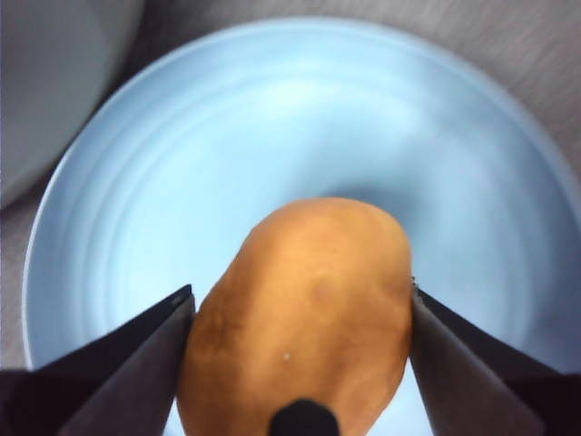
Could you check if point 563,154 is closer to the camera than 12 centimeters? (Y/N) N.
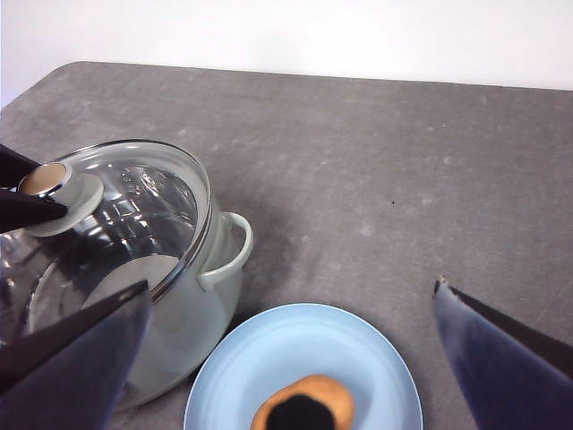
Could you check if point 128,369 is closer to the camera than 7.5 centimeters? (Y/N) N.
